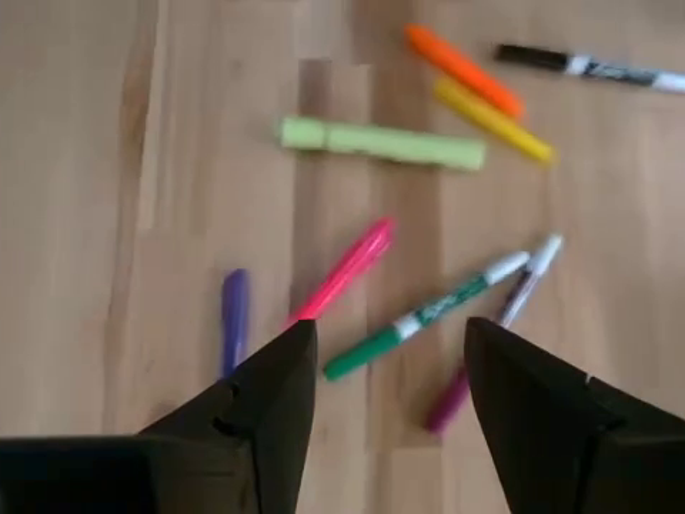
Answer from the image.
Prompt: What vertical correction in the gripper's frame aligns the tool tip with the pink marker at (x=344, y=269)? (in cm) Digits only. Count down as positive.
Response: 4.2

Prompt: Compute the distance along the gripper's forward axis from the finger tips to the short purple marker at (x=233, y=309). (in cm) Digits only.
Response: 13.0

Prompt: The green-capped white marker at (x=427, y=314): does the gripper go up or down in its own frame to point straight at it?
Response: down

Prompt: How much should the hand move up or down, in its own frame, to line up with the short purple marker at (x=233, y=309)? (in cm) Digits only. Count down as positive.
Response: 5.9

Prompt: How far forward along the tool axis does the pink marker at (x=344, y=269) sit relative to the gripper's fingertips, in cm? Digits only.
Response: 14.5

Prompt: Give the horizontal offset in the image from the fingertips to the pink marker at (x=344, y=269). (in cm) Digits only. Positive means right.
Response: -1.5

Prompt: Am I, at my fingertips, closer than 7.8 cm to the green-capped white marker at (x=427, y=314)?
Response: no

